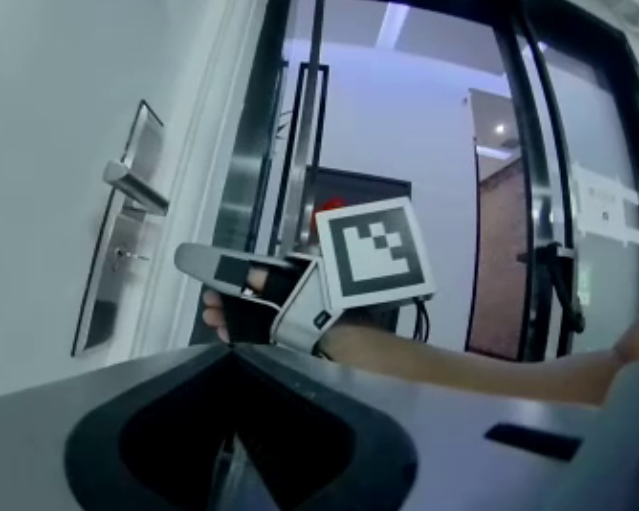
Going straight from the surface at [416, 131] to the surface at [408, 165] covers 0.5 m.
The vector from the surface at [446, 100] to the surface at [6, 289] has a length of 4.5 m.
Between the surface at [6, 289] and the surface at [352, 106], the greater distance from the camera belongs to the surface at [352, 106].
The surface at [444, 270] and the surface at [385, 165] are 1.4 m apart.
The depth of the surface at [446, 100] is 3.6 m.
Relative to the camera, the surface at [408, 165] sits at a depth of 3.5 m.
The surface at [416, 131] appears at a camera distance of 3.5 m.
